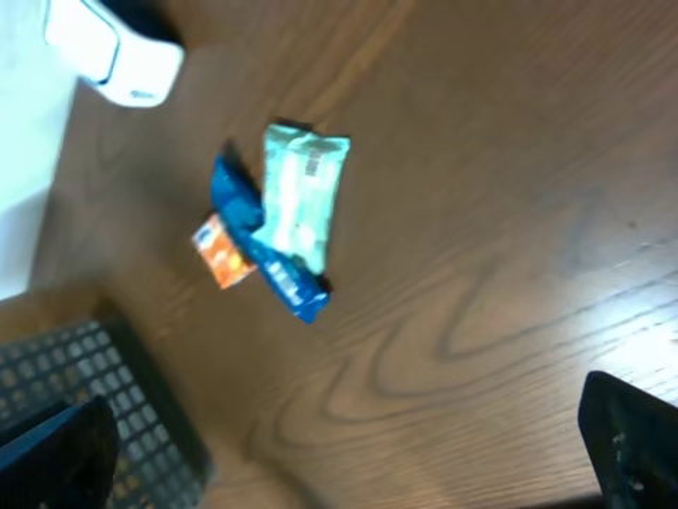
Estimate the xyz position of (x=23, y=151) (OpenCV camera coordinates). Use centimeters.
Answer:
(-48.4, -15.7, 69.1)

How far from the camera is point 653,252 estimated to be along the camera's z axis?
0.292m

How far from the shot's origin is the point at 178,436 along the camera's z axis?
2.355 feet

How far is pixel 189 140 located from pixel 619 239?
1.446 feet

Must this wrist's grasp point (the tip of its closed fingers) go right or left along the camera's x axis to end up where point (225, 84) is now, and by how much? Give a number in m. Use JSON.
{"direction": "left", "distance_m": 0.116}

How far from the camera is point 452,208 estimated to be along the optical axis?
364 millimetres

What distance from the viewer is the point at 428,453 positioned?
458mm

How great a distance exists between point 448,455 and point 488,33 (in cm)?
37.1

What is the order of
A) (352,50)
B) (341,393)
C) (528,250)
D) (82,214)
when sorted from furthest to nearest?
(82,214)
(341,393)
(352,50)
(528,250)

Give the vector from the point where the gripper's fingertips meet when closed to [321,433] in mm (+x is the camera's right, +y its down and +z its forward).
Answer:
(-20, 180, 456)

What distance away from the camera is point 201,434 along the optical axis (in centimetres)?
73.3

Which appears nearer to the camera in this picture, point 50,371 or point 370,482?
point 370,482

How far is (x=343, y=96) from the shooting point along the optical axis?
0.391m

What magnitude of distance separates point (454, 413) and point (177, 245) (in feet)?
1.329

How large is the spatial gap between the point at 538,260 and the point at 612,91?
4.77 inches

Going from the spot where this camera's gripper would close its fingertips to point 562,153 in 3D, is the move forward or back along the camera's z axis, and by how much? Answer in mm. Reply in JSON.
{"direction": "forward", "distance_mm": 211}

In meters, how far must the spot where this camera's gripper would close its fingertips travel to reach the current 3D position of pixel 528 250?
0.284

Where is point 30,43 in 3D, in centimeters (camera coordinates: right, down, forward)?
(-37.7, -25.8, 54.9)

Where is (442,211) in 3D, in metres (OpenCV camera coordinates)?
(0.083, -0.035, 0.369)

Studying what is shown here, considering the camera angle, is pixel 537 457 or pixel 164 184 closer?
pixel 537 457

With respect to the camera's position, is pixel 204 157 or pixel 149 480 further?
pixel 149 480

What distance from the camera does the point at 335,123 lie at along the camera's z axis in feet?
1.326

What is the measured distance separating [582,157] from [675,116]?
53 millimetres

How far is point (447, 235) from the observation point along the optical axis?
1.225 feet

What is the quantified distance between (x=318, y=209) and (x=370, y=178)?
54 mm

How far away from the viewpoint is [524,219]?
0.333 m

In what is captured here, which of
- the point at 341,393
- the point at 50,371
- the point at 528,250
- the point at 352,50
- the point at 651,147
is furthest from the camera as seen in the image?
the point at 50,371
